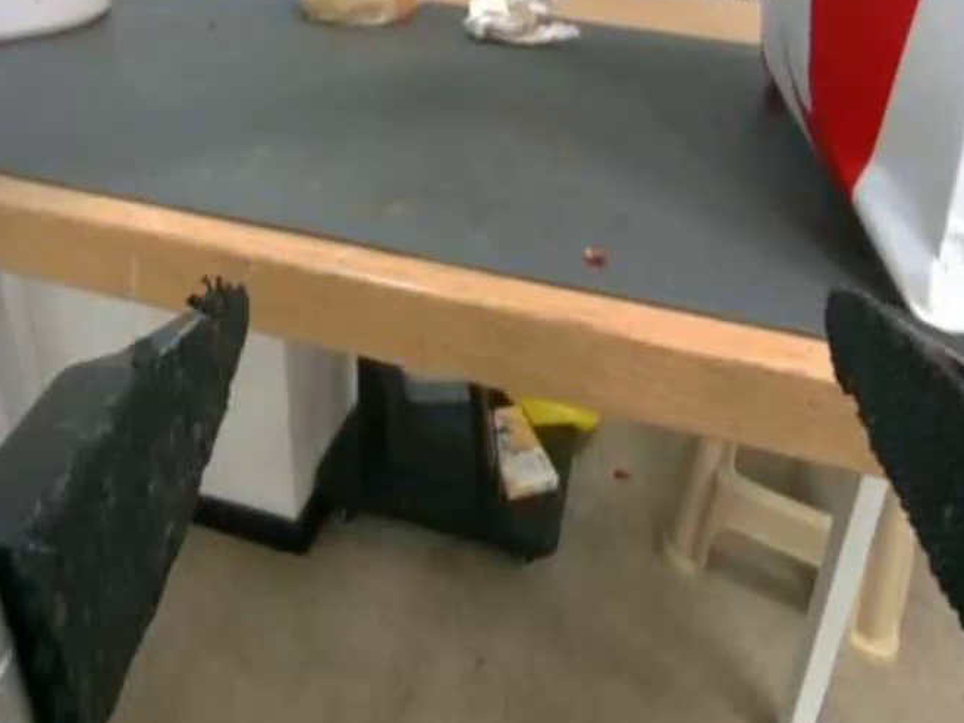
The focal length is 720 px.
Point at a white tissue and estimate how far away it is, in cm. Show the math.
Pixel: (509, 6)
Endpoints: (468, 8), (559, 1)
Size in pixels = √((559 - 468)² + (8 - 1)²) = 91 px
True size ≈ 6.2 cm
Depth = focal length × true size / size in pixels = 720 × 6.2 / 91 = 49.1 cm
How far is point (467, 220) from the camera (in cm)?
26.4
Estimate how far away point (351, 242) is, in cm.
24.6
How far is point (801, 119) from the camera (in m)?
0.301
